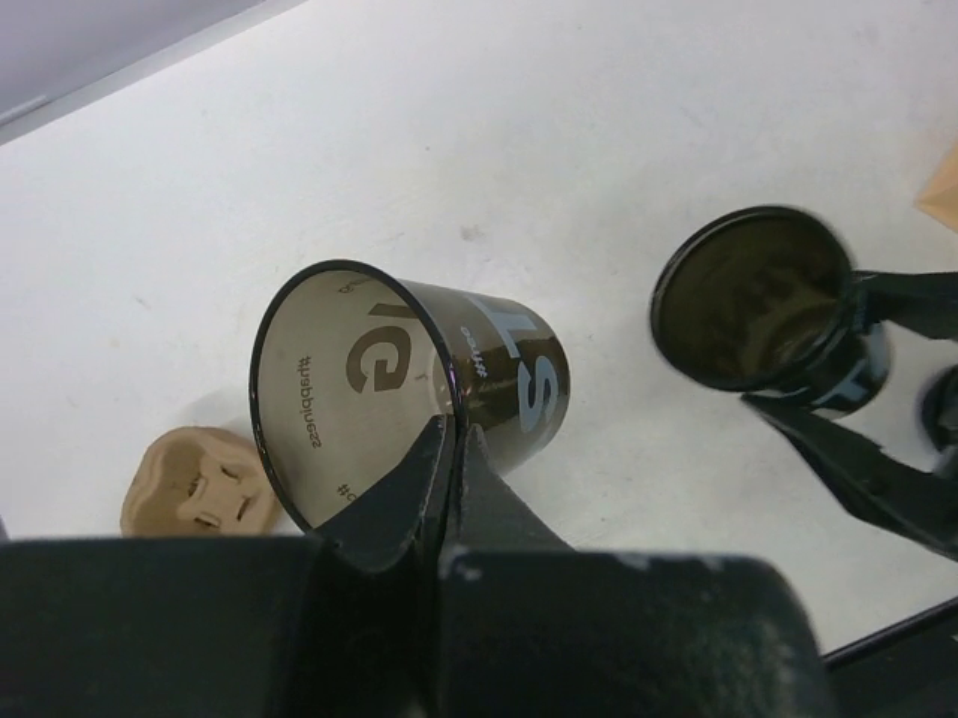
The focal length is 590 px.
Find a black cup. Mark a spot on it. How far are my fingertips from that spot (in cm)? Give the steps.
Where the fingertips would meet: pixel (456, 433), depth ≈ 14.9 cm
Black cup: pixel (756, 313), depth ≈ 29.6 cm
Ahead = object depth − fingertip depth = 29.6 − 14.9 = 14.7 cm
Right of the fingertips ≈ 14.7 cm
Down from the fingertips ≈ -4.4 cm
Straight-line distance = √(ahead² + right² + down²) = √(14.7² + 14.7² + (-4.4)²) = 21.2 cm
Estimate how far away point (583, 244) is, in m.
0.50
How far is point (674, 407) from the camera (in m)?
0.49
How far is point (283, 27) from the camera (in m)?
0.53
